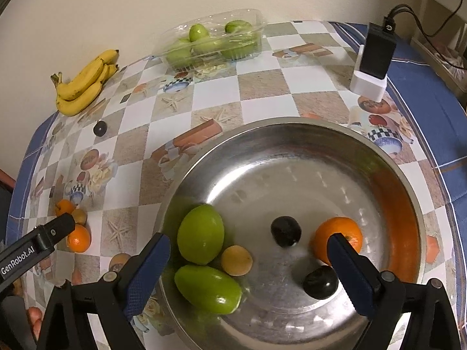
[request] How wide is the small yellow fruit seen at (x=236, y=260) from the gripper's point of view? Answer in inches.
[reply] 1.0
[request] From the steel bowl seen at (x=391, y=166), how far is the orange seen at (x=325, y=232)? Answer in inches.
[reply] 3.5
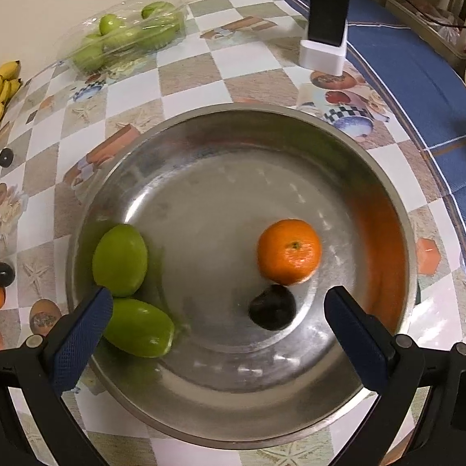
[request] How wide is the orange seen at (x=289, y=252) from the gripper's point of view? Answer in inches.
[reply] 1.5
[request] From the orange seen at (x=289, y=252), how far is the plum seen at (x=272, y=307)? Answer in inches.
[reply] 1.3
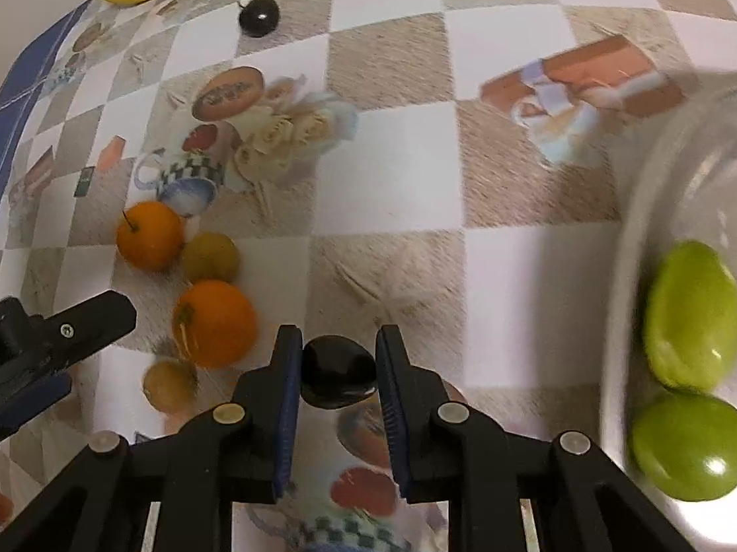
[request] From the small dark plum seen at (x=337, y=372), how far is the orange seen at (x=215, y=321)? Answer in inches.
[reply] 2.4
